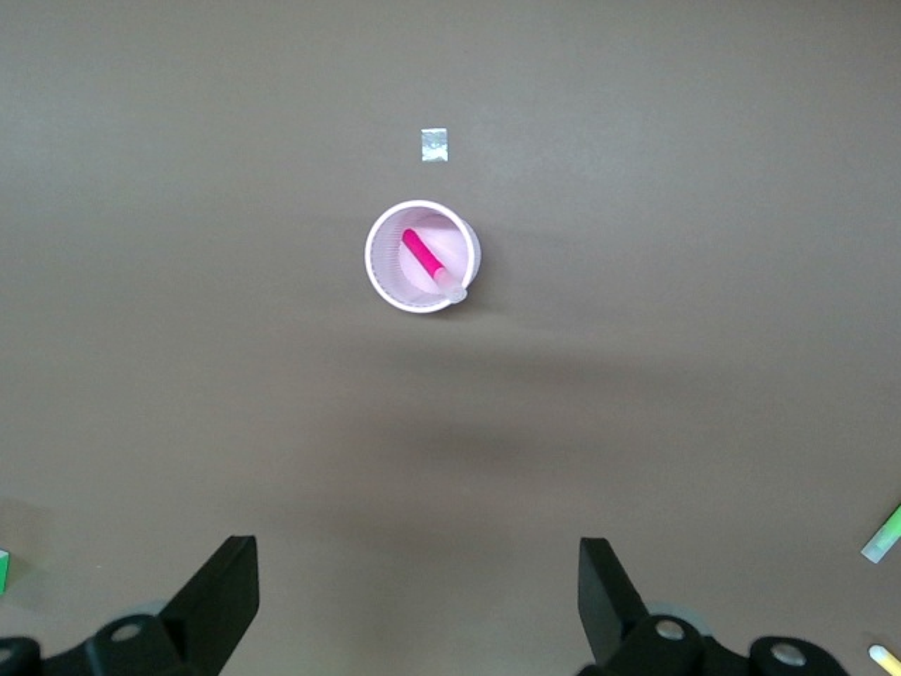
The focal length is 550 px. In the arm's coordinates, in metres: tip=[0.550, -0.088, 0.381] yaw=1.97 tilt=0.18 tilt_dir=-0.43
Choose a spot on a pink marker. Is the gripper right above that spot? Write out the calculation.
Pink marker: pixel (432, 266)
Where the gripper would land: (496, 324)
Gap right in the image ~ -0.050 m
Gap up in the image ~ 0.062 m
Image right, in the arm's axes = (cos(yaw), sin(yaw)) = (cos(1.97), sin(1.97)) = (-0.389, 0.921)
Image up, in the arm's axes = (-sin(yaw), cos(yaw)) = (-0.921, -0.389)
Move = gap right * image right + gap up * image up = -0.050 * (-0.389, 0.921) + 0.062 * (-0.921, -0.389) = (-0.038, -0.070) m
Target = tip + move = (0.550, -0.088) + (-0.038, -0.070) = (0.512, -0.158) m
Length of the move = sqrt((-0.038)**2 + (-0.070)**2) = 0.080 m
Lined up (within 0.02 m)? 0.080 >= 0.02, so no
